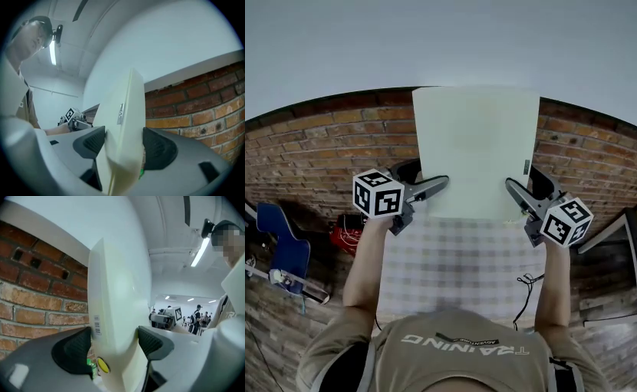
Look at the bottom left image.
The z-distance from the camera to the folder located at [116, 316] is 0.070 m.
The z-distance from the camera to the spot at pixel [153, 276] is 3.063 m.
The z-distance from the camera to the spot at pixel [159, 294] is 2.832 m.
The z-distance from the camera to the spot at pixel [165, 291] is 2.711 m.
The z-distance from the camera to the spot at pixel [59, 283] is 0.174 m.
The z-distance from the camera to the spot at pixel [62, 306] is 0.185 m.
